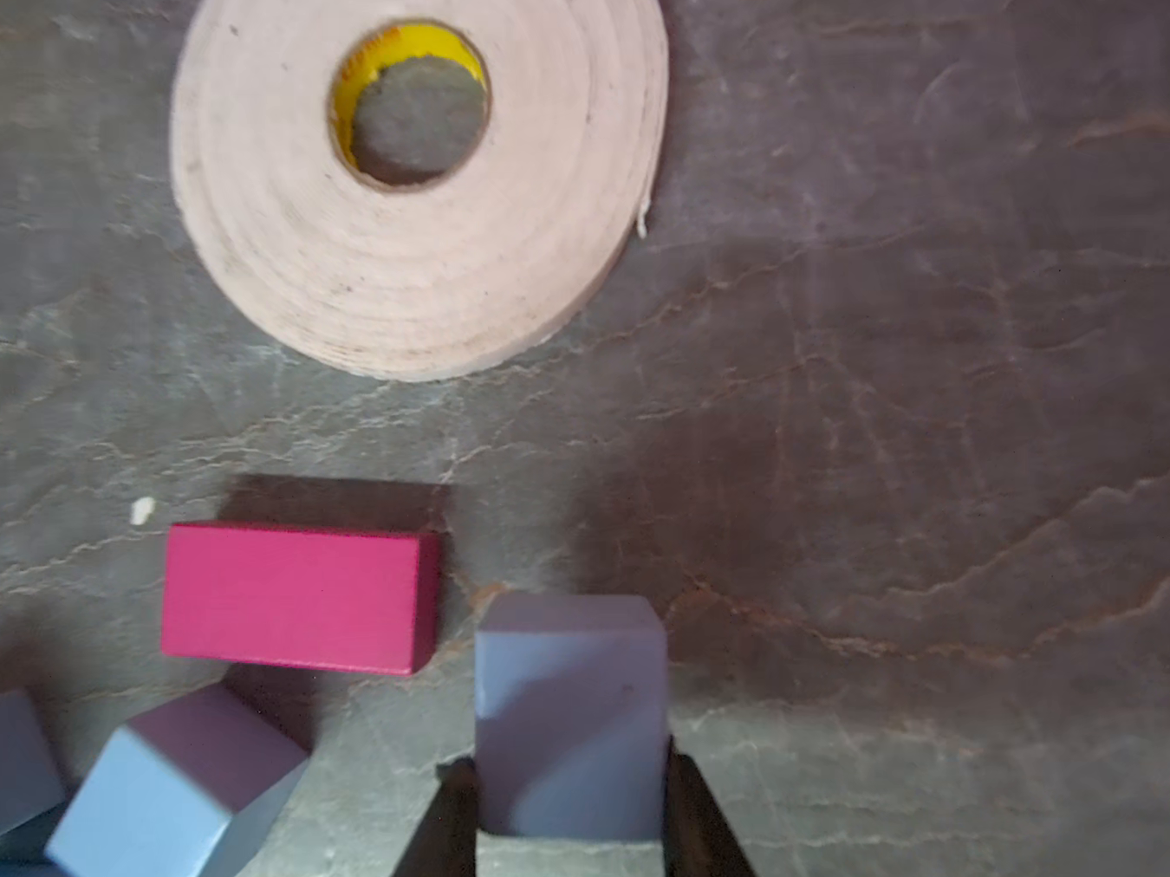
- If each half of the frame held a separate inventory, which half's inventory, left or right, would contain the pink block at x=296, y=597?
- Left.
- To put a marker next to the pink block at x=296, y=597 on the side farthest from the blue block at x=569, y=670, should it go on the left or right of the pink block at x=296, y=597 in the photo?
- Left.
